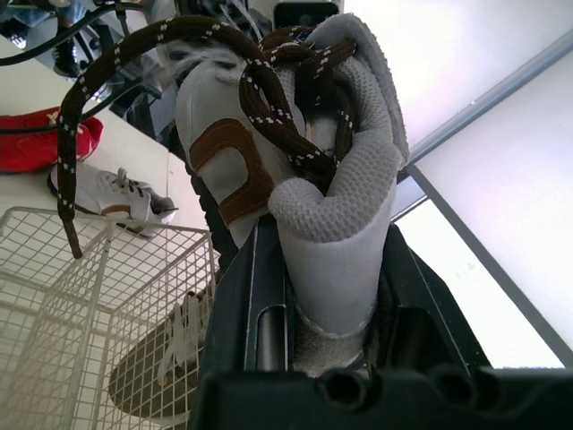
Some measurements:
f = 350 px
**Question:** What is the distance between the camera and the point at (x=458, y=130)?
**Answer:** ~101.1 centimeters

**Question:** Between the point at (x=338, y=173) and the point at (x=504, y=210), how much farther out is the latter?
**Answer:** ~81.4 centimeters

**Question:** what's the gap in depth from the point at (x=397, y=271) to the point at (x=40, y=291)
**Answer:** ~26.8 centimeters

